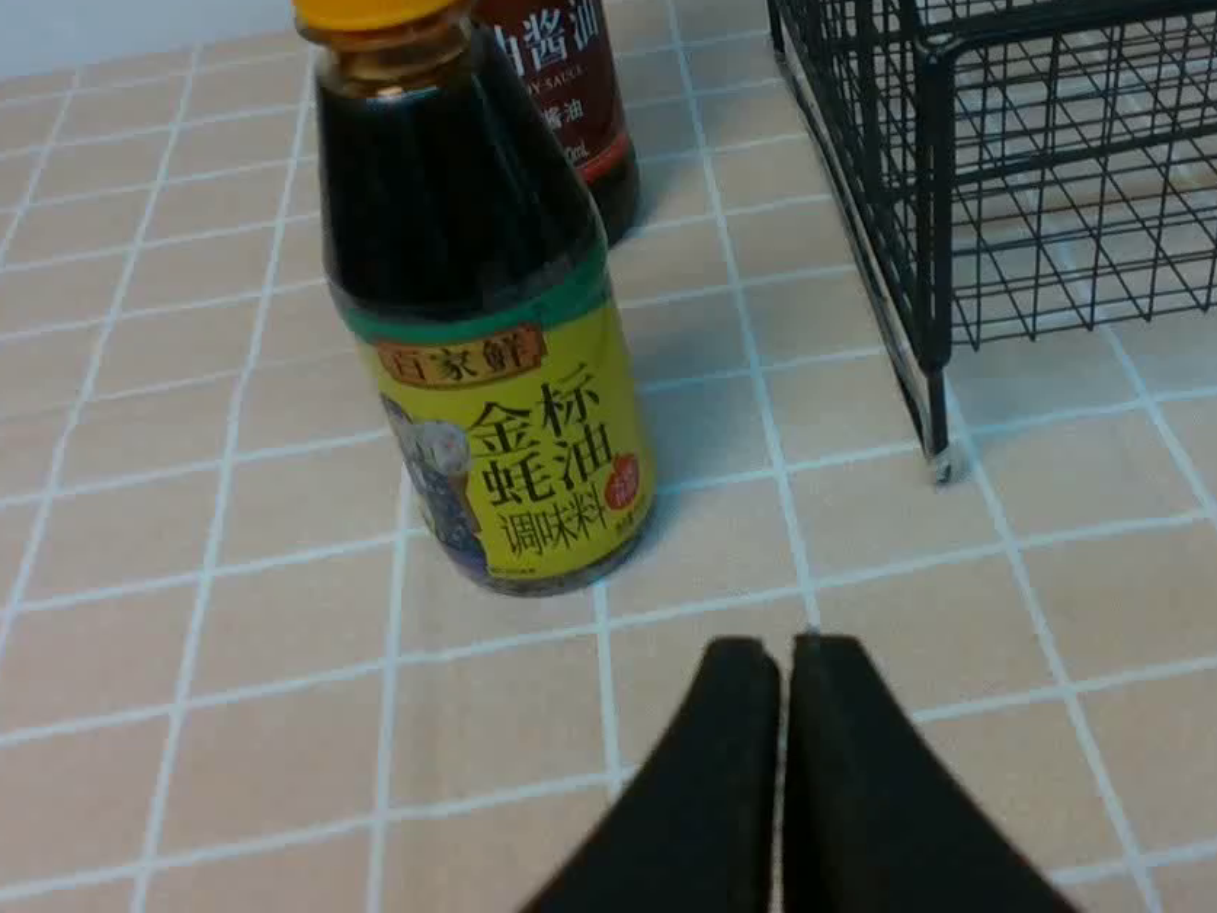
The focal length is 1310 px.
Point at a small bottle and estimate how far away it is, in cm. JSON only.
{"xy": [463, 224], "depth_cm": 23.6}
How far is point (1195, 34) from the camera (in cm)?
47.9
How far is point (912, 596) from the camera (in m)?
0.298
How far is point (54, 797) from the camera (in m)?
0.278
